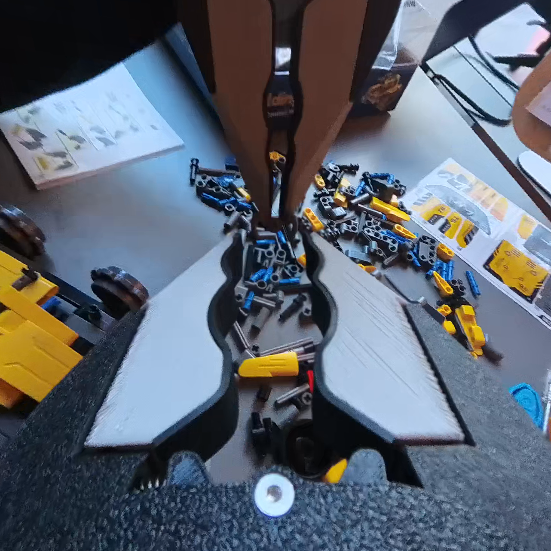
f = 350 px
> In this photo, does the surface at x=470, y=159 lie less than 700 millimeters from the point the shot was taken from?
Yes.
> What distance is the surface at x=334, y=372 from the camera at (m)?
Around 0.076 meters.
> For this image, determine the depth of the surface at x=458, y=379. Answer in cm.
Around 7.5 centimeters.
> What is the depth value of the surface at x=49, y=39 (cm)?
Around 21.4 centimeters.
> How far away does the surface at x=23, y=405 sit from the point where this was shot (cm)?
Around 15.6 centimeters.
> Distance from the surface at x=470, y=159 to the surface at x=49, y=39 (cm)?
Around 41.9 centimeters.
